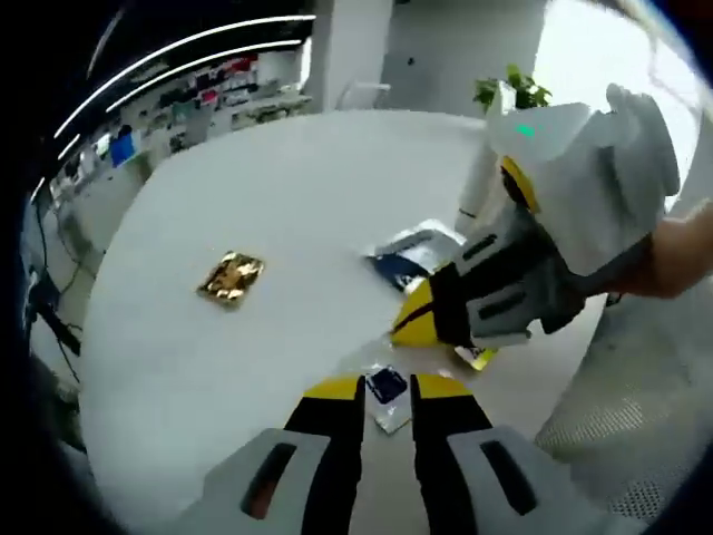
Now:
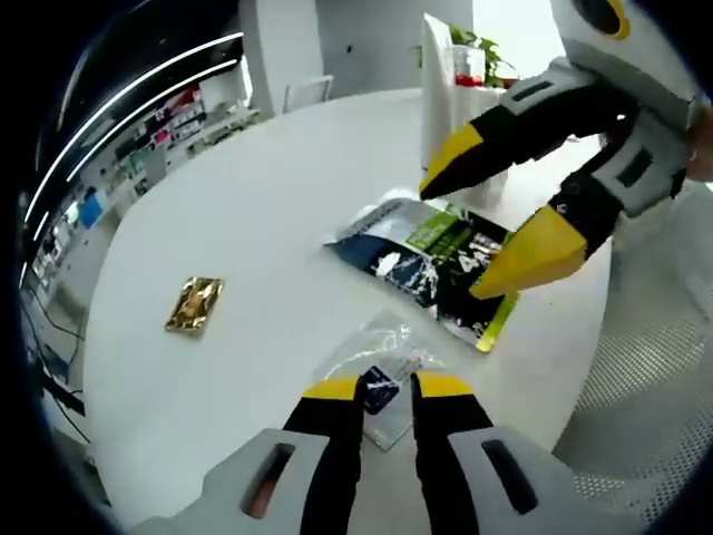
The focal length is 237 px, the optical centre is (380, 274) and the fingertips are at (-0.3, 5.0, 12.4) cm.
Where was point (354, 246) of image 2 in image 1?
[389, 264]
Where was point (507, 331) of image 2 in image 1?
[498, 357]
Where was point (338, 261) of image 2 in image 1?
[372, 273]
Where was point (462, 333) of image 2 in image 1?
[463, 352]
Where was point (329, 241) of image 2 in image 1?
[368, 254]
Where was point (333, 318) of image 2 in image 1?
[360, 321]
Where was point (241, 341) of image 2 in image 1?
[275, 322]
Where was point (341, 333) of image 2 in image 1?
[362, 337]
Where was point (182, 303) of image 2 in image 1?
[218, 273]
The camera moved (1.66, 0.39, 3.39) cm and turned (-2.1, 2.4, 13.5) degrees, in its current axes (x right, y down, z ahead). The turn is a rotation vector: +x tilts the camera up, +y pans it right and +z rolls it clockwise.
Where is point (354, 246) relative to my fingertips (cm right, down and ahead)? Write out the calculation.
Same point in image 1: (389, 264)
Lens distortion: small
With the camera's turn undone = (389, 264) rotated by (2.1, -2.4, -13.5) degrees = (376, 255)
Disparity in x = 376 − 354 = 22 px
Pixels from centre = 376 − 380 = -4 px
Depth = (focal length × move right − pixels from centre × move ahead) ÷ disparity = (237 × 1.66 − (-4) × 3.39) ÷ 22 = (393.42 − (-13.56)) ÷ 22 = 406.98 ÷ 22 = 18.5 cm
Right of the camera = (x − centre x) × depth ÷ focal length = (354 − 380) × 18.5 ÷ 237 = -2.0 cm
Down from the camera = (y − centre y) × depth ÷ focal length = (246 − 274) × 18.5 ÷ 237 = -2.2 cm
Offset = (right, down, depth) − fingertips = (-2.0, -2.2, 18.5) − (-0.3, 5.0, 12.4) = (-1.7, -7.2, 6.1) cm
Between the fingers? no
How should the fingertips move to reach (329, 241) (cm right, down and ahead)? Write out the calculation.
Same point in image 1: (368, 254)
Lens distortion: too large to triangulate
Depth by eye ≈ 19.9 cm
Right of the camera ≈ -4.4 cm
Down from the camera ≈ -2.9 cm
Offset = (right, down, depth) − fingertips = (-4.4, -2.9, 19.9) − (-0.3, 5.0, 12.4) = (-4.1, -7.9, 7.5) cm
Between the fingers? no
